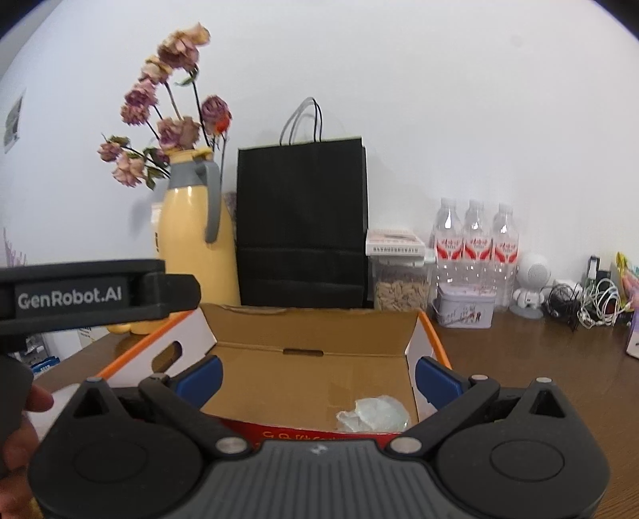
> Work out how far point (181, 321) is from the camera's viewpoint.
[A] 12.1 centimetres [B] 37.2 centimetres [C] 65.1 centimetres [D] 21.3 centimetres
[B] 37.2 centimetres
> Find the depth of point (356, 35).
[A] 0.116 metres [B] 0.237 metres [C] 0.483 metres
[C] 0.483 metres
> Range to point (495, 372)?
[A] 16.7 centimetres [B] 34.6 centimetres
[B] 34.6 centimetres
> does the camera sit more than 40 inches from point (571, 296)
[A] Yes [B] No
[B] No
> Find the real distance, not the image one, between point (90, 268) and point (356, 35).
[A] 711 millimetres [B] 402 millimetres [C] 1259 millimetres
[A] 711 millimetres
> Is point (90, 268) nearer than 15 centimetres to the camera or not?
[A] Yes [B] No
[A] Yes
